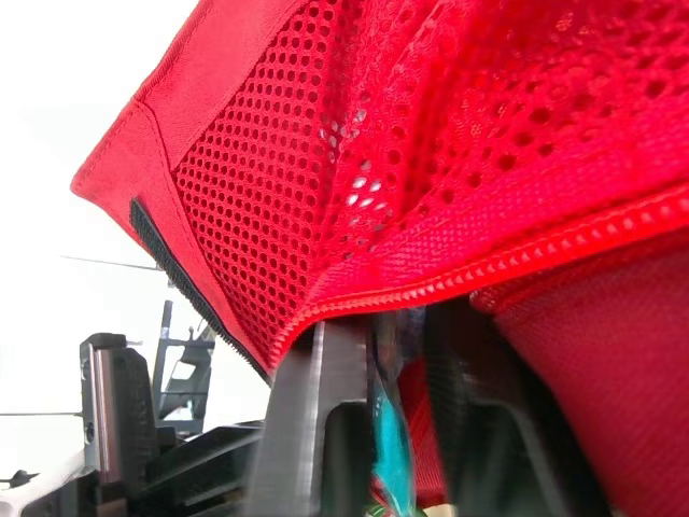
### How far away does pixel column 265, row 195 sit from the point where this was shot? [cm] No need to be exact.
Roughly 11 centimeters

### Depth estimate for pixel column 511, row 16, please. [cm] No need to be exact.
Roughly 7 centimeters

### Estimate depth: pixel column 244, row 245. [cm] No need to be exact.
Roughly 12 centimeters

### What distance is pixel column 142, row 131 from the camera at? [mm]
Roughly 138 millimeters

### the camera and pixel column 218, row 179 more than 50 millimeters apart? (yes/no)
Yes

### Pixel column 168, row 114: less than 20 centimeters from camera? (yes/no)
Yes

